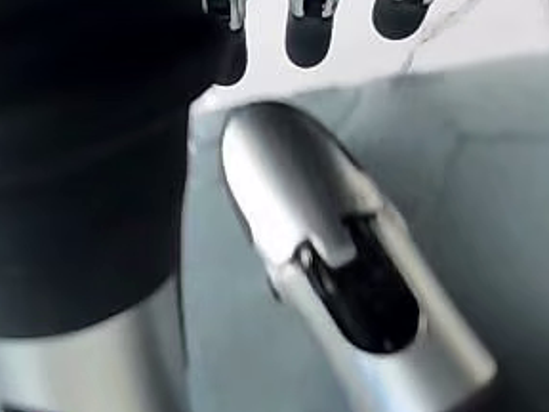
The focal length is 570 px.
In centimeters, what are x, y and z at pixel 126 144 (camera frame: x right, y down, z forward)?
(-1.5, -0.6, 5.8)

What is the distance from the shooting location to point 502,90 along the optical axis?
117 mm

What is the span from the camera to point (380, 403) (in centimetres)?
8.3

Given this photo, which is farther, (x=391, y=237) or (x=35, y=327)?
(x=391, y=237)

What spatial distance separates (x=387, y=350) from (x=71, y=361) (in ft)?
0.136

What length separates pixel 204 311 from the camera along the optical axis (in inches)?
4.03

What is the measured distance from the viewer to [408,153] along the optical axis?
0.112m

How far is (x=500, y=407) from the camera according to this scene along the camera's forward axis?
0.081 m

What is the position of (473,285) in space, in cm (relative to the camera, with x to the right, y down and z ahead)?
(3.4, 1.4, 10.9)

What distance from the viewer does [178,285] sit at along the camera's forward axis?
7.3 centimetres

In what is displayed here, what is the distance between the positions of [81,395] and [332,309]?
35 millimetres

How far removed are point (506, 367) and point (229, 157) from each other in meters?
0.055

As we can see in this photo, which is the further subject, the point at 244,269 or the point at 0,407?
the point at 244,269

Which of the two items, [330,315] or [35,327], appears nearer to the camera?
[35,327]

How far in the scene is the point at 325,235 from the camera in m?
0.083

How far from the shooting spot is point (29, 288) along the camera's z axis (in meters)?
0.060

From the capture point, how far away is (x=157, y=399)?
2.84 inches

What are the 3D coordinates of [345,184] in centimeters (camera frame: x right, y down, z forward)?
(1.0, -0.3, 8.4)

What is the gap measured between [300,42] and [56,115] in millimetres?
140

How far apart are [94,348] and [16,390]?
0.44 inches

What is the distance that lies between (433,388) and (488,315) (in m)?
0.031
